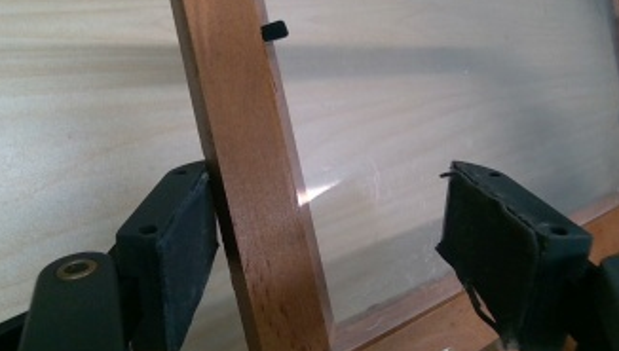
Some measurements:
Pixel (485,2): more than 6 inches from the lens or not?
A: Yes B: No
A
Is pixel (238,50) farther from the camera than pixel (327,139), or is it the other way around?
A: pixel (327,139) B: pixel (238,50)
A
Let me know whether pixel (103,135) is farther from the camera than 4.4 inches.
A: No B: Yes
B
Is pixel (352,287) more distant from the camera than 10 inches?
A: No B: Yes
A
